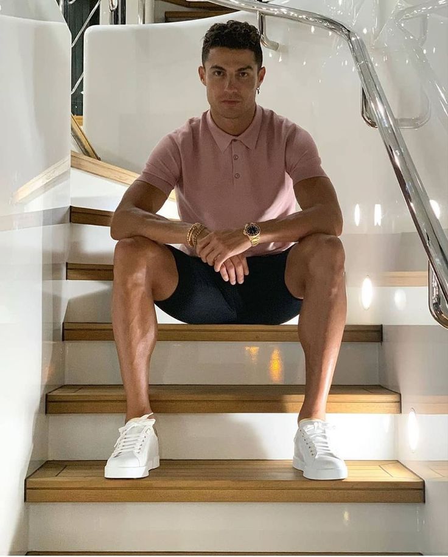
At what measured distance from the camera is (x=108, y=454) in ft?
5.72

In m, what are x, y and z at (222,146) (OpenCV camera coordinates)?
(0.00, -0.42, 2.09)

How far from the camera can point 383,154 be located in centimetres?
199

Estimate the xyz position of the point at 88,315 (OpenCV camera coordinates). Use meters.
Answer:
(-0.45, 0.12, 2.21)

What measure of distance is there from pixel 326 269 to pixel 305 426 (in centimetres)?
40

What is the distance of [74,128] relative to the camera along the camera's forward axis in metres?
2.84

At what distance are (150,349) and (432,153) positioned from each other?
84cm

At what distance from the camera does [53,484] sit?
59.7 inches

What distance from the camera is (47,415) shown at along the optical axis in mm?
1763

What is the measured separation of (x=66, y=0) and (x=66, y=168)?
6.29 ft

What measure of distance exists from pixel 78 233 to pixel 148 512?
1.15 meters

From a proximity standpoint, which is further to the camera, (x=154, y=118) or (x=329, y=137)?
(x=154, y=118)

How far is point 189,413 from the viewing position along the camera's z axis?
5.66 ft

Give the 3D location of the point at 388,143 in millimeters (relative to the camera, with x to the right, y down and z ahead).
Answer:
(314, -258, 1268)

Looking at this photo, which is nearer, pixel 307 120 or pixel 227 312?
pixel 227 312

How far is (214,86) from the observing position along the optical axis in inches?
81.5

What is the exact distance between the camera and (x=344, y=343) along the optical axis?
6.73ft

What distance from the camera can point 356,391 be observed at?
6.07 feet

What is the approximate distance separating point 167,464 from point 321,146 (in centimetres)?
143

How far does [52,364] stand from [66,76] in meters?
1.01

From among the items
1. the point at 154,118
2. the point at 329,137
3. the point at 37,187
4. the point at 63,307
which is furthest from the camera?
the point at 154,118

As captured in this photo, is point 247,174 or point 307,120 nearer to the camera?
point 247,174

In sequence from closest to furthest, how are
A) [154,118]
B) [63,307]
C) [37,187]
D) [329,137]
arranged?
1. [37,187]
2. [63,307]
3. [329,137]
4. [154,118]
